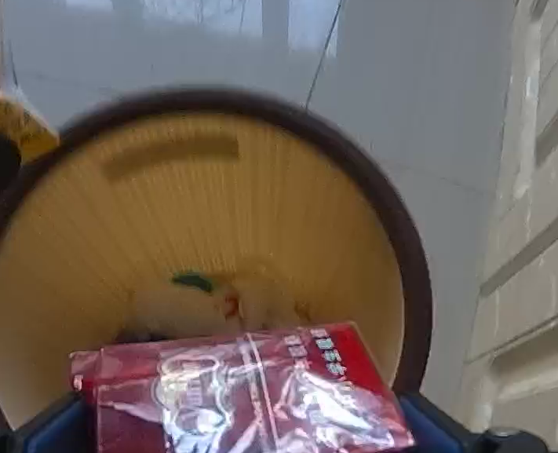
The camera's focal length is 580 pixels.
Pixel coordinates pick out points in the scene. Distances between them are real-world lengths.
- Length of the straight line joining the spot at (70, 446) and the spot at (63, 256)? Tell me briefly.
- Around 261 millimeters, point to point.
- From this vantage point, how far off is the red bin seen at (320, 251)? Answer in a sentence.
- I don't see the red bin anywhere in the frame.
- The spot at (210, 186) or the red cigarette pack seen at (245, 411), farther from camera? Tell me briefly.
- The spot at (210, 186), I'd say.
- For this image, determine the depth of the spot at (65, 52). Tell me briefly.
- Close to 650 millimeters.
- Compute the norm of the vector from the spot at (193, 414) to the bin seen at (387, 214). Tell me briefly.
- About 193 millimeters apart.
